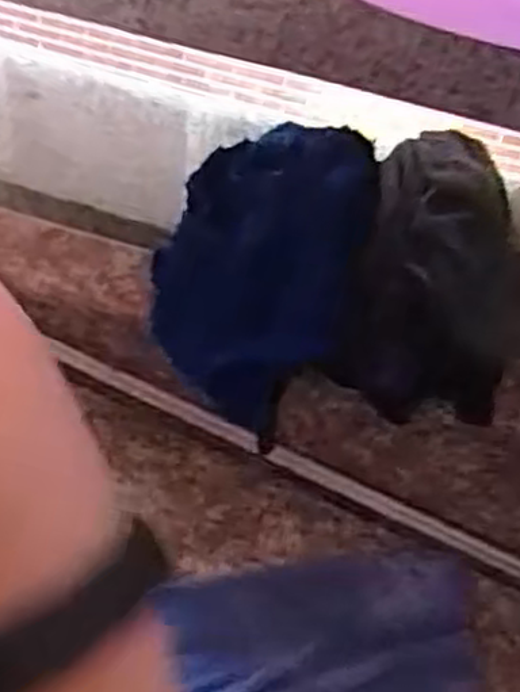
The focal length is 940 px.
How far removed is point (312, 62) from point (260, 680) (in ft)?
0.824

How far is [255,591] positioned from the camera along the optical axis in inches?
16.85

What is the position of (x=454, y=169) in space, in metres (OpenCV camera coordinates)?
(0.091, -0.083, 0.437)

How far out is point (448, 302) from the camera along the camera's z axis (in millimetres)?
373

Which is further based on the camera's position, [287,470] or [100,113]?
[100,113]

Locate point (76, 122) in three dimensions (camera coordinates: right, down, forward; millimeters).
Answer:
(-108, -132, 550)

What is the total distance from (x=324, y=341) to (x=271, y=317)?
0.079ft

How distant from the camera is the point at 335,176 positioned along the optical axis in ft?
1.393

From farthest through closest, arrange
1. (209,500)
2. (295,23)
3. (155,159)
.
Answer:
(155,159)
(209,500)
(295,23)

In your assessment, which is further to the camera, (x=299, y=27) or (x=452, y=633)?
(x=452, y=633)

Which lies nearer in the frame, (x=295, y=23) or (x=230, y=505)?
(x=295, y=23)

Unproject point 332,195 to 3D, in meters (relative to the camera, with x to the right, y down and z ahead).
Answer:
(0.032, -0.066, 0.412)

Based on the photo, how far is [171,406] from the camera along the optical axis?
18.68 inches

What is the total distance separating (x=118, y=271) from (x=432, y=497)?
0.618ft

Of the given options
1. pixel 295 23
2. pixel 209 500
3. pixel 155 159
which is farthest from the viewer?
pixel 155 159

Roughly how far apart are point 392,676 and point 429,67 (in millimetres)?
257

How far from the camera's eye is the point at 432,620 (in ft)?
1.448

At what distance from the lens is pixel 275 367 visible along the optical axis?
0.391 metres

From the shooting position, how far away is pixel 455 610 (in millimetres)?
450

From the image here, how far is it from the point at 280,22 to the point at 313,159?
113 mm

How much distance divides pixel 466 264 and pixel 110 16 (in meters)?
0.175

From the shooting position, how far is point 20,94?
1.803 feet

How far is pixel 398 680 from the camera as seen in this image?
1.373ft
